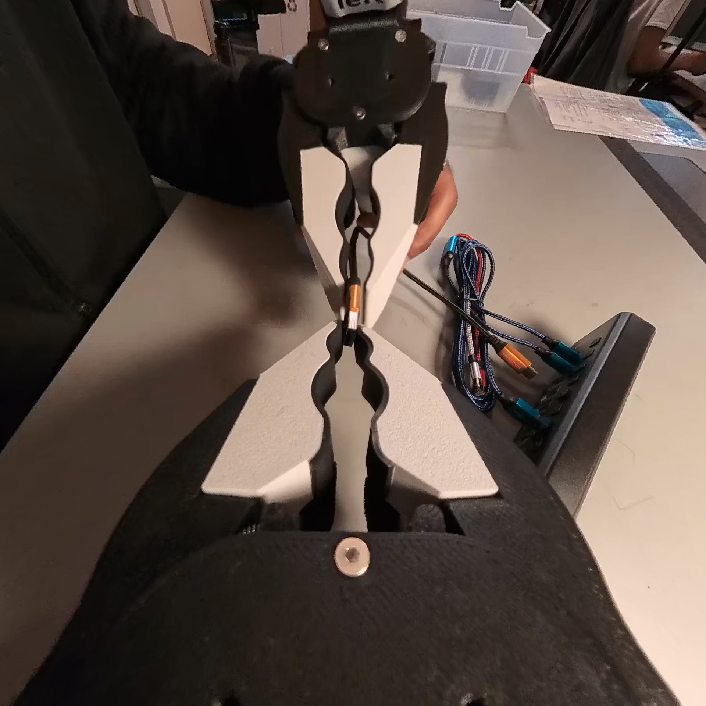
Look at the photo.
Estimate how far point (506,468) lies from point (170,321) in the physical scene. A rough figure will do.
They're about 24 cm apart.
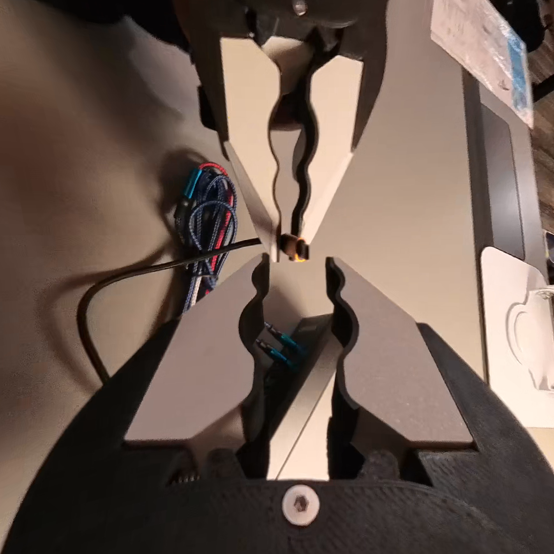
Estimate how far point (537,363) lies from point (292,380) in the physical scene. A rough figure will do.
They're about 39 cm apart.
